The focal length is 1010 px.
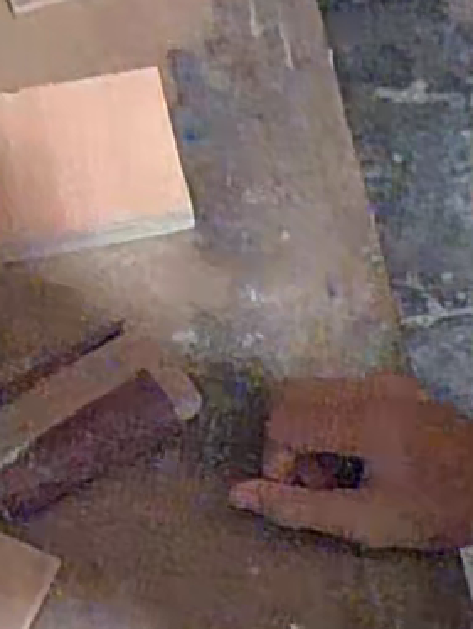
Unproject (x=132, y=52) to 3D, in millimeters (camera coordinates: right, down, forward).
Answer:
(-69, -171, 681)

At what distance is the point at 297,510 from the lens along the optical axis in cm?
47.6

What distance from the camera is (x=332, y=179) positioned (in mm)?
614

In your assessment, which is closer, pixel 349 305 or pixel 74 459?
pixel 74 459

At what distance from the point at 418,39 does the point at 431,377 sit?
2.445 feet

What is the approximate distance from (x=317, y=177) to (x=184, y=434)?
0.648 feet

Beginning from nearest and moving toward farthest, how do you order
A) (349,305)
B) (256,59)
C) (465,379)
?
(349,305) < (256,59) < (465,379)

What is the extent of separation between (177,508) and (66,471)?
0.196 feet

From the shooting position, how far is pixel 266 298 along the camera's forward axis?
0.571 m

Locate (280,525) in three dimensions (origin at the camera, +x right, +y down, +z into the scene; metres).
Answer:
(0.021, 0.101, 0.476)

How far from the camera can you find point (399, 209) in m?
1.715

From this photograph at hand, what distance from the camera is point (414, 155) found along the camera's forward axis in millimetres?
1796

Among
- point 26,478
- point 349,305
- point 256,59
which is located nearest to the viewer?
point 26,478

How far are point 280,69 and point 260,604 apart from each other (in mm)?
356

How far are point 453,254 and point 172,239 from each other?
1157 millimetres

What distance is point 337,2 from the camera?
6.459 feet

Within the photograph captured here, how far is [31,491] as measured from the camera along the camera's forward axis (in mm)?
498

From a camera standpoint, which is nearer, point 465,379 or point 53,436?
point 53,436

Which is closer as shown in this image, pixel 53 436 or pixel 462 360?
pixel 53 436

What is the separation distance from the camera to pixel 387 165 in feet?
5.839

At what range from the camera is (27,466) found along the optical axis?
50.2cm

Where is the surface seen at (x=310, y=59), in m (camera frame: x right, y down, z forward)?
(0.049, -0.166, 0.677)

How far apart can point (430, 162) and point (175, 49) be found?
116.6 centimetres
